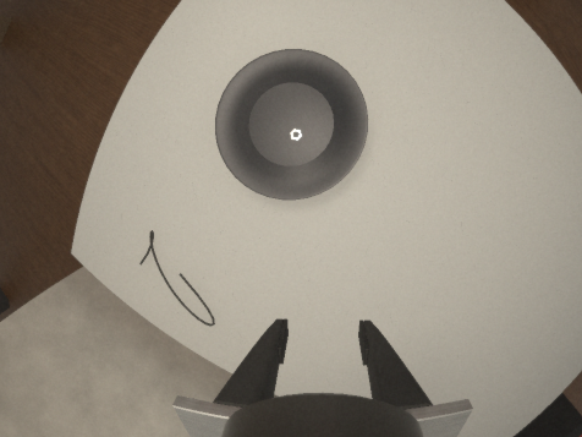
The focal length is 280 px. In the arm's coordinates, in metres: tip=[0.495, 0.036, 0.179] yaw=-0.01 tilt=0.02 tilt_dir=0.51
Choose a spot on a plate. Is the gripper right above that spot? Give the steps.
Plate: at (285, 108)
Where the gripper would land: (322, 217)
Error right in the image ≈ -0.050 m
Error up in the image ≈ 0.146 m
Image right, in the arm's axes = (cos(yaw), sin(yaw)) = (cos(-0.01), sin(-0.01)) = (1.000, -0.010)
Image up, in the arm's axes = (-sin(yaw), cos(yaw)) = (0.010, 1.000)
Move = error right * image right + error up * image up = -0.050 * (1.000, -0.010) + 0.146 * (0.010, 1.000) = (-0.049, 0.146) m
New position = tip + move = (0.495, 0.036) + (-0.049, 0.146) = (0.446, 0.182) m
Distance to move = sqrt((-0.049)^2 + 0.146^2) = 0.154 m
Lined up (within 0.02 m)? 0.154 >= 0.02, so no
